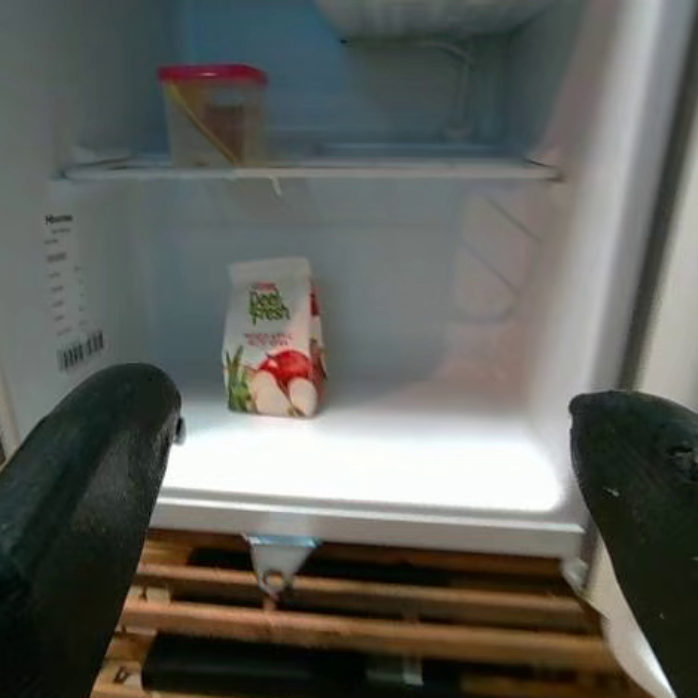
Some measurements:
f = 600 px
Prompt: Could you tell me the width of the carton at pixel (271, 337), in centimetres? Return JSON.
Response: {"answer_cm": 7.5}

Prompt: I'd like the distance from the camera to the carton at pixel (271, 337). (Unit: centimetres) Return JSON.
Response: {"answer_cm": 45.4}

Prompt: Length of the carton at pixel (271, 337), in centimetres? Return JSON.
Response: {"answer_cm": 12.0}

